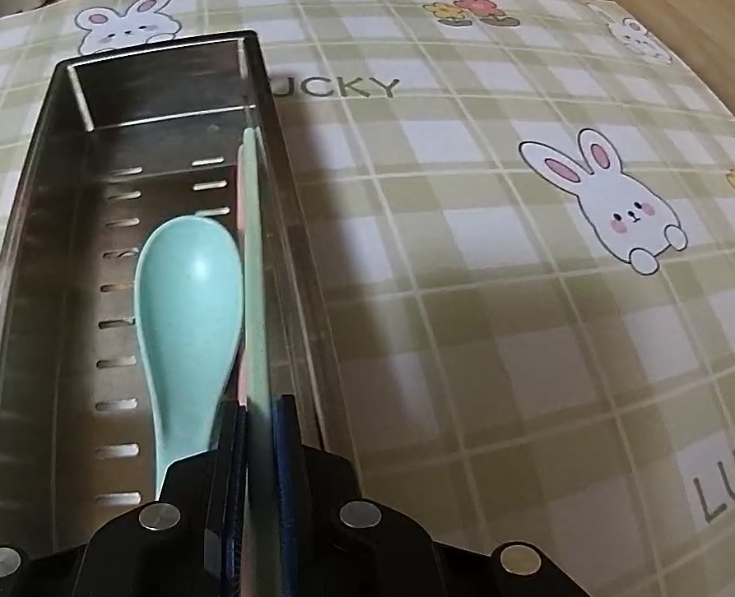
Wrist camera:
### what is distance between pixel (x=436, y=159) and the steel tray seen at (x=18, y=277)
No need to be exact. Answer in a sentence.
That's roughly 18 cm.

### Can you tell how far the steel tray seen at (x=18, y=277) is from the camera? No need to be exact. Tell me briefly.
13 cm.

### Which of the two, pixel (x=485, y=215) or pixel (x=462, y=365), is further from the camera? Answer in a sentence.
The farther one is pixel (x=485, y=215).

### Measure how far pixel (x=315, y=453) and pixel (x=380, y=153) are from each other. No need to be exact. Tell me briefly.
Roughly 16 cm.

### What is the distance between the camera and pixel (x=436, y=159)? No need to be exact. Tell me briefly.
About 23 cm.

